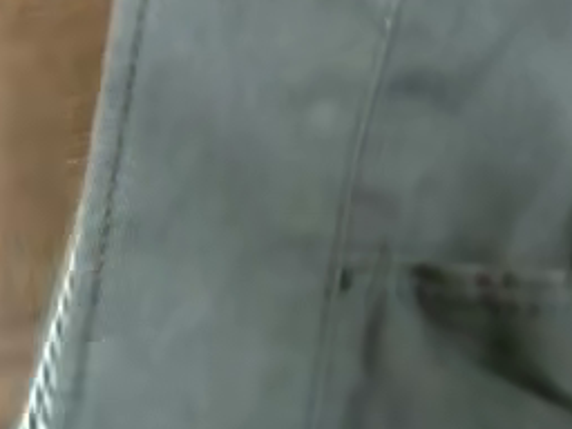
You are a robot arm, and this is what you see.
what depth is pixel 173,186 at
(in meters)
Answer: Somewhere near 0.113m.
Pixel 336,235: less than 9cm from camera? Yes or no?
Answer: No.
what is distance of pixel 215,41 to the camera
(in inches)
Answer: 4.7in, roughly.
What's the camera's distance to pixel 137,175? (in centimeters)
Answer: Depth: 11.1cm.
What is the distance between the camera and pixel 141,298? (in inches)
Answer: 4.3in from the camera.
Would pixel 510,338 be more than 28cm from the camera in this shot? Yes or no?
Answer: No.
